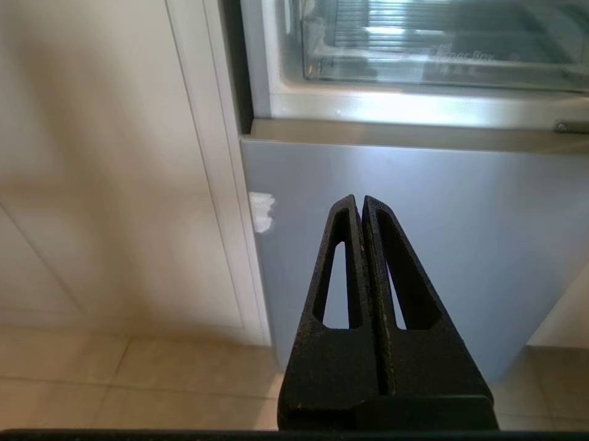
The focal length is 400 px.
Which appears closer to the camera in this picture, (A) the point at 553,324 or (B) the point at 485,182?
(B) the point at 485,182

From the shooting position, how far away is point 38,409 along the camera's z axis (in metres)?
1.119

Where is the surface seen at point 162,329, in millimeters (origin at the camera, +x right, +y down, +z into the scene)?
(-376, 314, 1184)

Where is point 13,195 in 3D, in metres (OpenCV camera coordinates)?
(-0.567, -0.051, 0.856)

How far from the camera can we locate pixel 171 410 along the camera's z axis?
1.086 metres

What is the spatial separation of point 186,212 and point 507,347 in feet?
2.665

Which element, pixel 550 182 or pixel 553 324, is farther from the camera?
pixel 553 324

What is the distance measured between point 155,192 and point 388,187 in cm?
45.5

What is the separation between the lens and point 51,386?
1161mm

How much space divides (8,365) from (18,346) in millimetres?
59

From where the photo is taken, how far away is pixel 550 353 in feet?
3.703

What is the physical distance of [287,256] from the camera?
0.768 meters

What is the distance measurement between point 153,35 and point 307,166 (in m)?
0.287

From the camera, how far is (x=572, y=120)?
57.9cm

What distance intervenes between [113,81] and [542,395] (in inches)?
49.59

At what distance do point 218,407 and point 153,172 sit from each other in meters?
0.671

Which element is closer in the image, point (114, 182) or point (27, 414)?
point (114, 182)

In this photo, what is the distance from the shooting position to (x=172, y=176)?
77.0cm

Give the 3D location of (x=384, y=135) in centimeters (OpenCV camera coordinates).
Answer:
(13.7, -13.0, 59.3)

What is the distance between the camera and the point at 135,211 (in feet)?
2.781

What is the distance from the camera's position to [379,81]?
599 mm
